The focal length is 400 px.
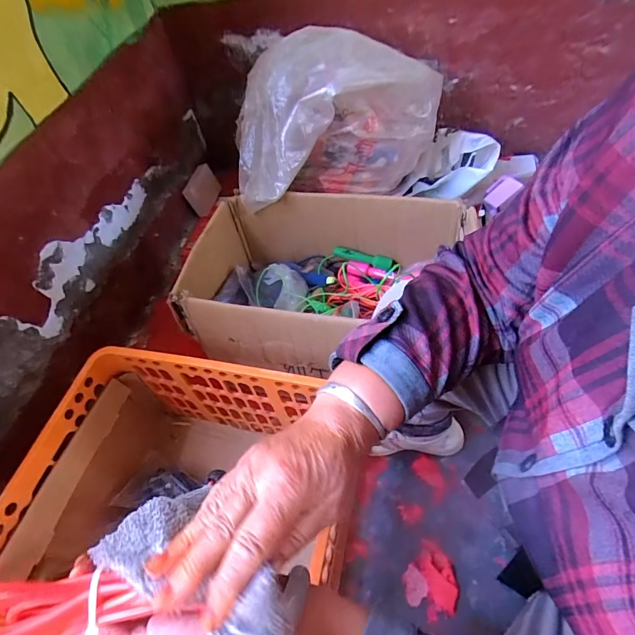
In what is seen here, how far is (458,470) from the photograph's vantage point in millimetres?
769

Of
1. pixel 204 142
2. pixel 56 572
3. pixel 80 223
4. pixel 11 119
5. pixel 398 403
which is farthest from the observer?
pixel 204 142

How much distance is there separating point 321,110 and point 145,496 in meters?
0.826

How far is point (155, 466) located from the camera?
0.820 meters

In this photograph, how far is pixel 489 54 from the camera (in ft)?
3.386

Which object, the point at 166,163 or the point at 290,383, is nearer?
the point at 290,383

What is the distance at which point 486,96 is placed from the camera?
1117mm

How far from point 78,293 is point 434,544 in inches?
35.78

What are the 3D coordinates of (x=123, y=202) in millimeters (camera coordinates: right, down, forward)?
(-517, -307, 1057)

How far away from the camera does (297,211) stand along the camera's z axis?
0.887m

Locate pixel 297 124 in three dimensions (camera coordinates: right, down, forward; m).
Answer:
(-0.040, -0.384, 0.788)

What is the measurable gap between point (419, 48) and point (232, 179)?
0.777 metres

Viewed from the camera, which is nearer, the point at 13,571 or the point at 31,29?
the point at 13,571

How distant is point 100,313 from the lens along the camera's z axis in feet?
3.187

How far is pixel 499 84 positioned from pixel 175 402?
1.169 meters

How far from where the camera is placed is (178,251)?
1.297 meters

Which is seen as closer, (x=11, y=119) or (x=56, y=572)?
(x=56, y=572)

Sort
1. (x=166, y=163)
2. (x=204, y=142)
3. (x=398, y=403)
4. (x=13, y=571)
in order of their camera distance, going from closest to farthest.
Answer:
(x=398, y=403), (x=13, y=571), (x=166, y=163), (x=204, y=142)

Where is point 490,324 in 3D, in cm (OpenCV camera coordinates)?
(15.4, 0.6, 35.2)

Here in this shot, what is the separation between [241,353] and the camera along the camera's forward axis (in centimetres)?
77.9

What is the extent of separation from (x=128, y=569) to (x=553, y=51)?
1346mm

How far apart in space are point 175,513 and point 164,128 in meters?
1.275

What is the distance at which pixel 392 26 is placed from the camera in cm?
100.3
